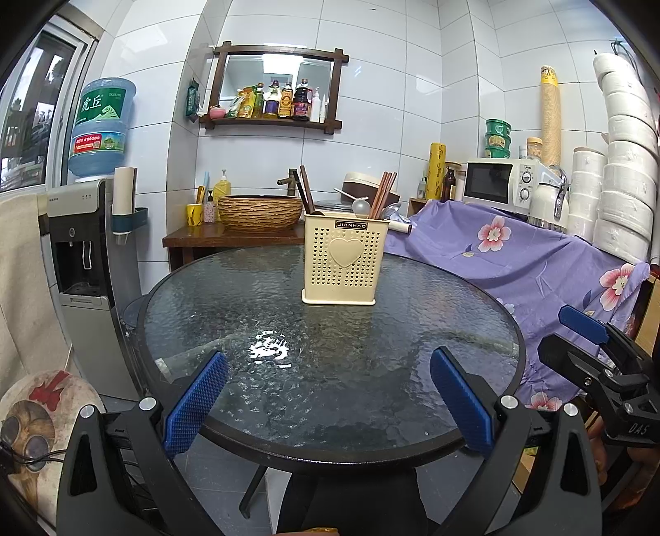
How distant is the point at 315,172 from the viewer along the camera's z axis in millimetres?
1334

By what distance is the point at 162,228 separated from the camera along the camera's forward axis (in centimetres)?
87.4

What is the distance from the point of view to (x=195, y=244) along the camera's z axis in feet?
2.894

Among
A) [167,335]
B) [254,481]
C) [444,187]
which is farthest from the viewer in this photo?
[444,187]

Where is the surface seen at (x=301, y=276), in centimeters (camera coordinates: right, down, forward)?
(-6.5, -0.3, 58.7)

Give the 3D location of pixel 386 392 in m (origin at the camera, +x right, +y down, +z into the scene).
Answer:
(0.063, 0.128, 0.256)

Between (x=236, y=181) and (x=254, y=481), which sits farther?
(x=236, y=181)

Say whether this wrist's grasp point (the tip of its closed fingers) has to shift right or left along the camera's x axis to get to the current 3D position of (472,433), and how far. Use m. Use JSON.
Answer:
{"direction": "right", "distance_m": 0.052}

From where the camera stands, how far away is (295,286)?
523 mm

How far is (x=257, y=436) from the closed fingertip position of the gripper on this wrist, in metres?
0.135

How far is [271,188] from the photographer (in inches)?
51.49

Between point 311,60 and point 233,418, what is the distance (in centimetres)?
165.0

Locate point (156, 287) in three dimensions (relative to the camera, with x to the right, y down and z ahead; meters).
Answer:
(-0.362, 0.022, 0.438)

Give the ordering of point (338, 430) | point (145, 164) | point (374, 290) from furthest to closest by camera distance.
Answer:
1. point (145, 164)
2. point (374, 290)
3. point (338, 430)

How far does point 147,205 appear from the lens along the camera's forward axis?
0.824 m

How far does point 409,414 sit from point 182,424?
0.739 ft

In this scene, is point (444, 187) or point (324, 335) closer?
point (324, 335)

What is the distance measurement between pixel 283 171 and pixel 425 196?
0.844m

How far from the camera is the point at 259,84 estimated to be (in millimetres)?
1014

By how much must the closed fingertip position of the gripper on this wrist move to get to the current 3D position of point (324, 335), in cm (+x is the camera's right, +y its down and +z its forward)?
(-0.7, 4.9, 23.1)

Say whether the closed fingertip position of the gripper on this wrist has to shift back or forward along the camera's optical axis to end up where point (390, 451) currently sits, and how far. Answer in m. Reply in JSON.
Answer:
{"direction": "forward", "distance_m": 0.045}

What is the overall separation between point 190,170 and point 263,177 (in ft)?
1.339

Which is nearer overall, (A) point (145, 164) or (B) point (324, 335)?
(B) point (324, 335)

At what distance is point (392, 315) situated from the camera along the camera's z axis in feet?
1.426

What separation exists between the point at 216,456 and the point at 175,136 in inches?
50.38

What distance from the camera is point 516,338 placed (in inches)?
14.28

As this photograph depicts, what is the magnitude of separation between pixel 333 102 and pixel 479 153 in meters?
0.858
